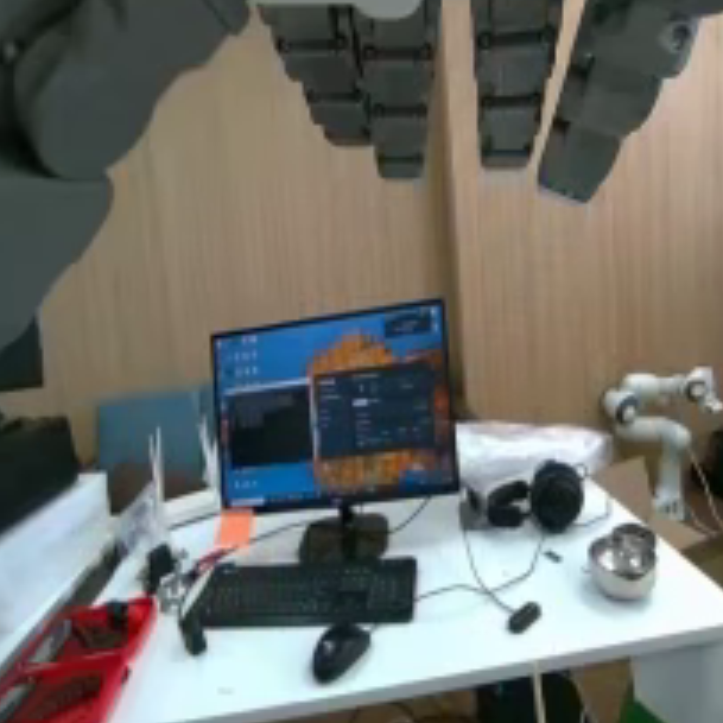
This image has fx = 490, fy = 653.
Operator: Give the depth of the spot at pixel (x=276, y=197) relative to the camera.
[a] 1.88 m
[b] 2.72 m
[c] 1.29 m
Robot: b
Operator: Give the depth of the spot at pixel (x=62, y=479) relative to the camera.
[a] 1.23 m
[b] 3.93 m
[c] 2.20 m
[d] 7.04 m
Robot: a
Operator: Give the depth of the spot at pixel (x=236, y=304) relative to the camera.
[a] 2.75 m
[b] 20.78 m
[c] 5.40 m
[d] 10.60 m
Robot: a
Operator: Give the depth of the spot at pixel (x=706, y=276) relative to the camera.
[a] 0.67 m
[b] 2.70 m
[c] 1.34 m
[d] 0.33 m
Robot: b
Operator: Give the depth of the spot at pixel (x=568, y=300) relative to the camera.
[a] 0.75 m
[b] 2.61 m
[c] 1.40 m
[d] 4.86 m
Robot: b
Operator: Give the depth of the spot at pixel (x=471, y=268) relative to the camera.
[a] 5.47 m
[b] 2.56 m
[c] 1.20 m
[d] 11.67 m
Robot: b
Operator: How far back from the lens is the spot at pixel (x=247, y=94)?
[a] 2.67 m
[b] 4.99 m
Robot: a
